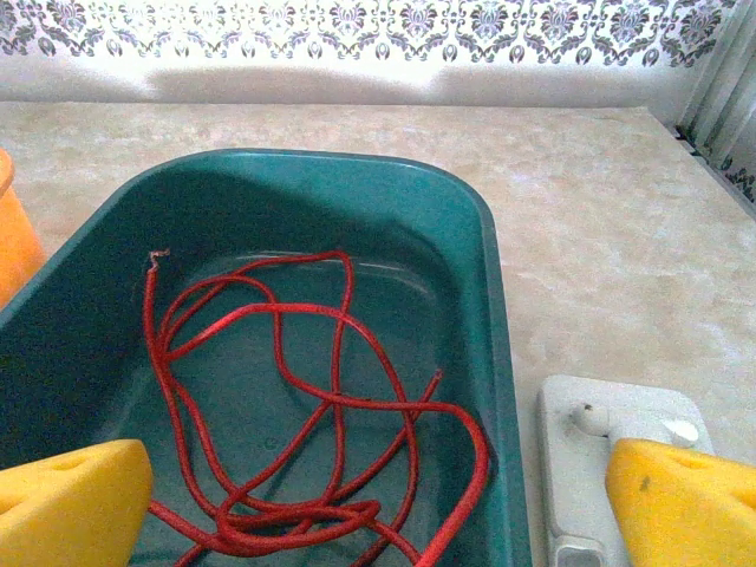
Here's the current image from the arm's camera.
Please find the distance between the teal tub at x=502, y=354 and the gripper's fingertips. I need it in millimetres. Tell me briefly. From the end effector fingertips to the teal tub at x=502, y=354 it is 62 millimetres.
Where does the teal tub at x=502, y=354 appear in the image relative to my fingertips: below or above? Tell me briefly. In the image, the teal tub at x=502, y=354 is above the fingertips.
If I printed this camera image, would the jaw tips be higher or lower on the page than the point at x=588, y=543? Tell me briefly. The jaw tips are higher in the camera image.
